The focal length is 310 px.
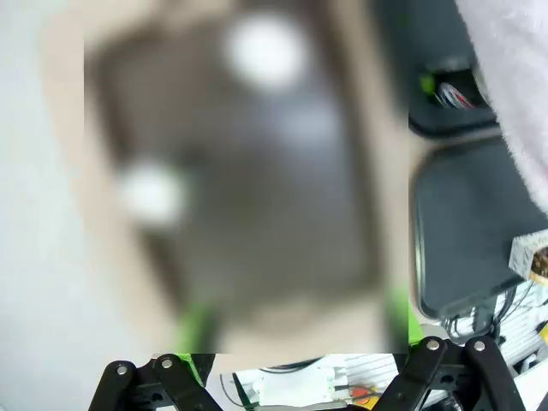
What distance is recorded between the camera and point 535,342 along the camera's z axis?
744 mm

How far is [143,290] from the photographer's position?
398 millimetres

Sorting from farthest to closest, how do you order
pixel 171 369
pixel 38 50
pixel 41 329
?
pixel 41 329
pixel 38 50
pixel 171 369

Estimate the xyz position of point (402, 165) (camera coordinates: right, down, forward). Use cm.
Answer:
(15.0, -6.9, 35.7)

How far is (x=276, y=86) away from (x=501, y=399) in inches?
12.96

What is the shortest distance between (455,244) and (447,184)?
9.5cm

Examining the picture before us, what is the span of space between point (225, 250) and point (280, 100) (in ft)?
0.628

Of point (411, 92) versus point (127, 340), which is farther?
point (127, 340)

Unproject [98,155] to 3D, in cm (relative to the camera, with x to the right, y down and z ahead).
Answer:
(-22.2, -8.1, 32.9)

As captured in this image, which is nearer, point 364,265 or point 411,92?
point 411,92

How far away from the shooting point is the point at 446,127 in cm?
34.1

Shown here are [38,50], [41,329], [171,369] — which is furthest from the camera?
[41,329]

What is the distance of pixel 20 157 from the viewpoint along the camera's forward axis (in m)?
0.318

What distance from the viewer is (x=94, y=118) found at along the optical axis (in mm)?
312

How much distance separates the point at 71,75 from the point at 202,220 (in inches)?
9.96

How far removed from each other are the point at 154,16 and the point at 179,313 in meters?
0.389

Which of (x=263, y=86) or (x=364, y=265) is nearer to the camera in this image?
(x=263, y=86)

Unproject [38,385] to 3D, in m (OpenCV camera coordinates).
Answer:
(-0.562, 0.382, 0.485)

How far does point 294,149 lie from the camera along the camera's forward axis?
341 mm

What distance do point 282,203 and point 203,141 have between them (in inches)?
4.56

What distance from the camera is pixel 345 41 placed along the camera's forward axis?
30.1 centimetres

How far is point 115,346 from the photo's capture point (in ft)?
1.430

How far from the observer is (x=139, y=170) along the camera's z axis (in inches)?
13.32
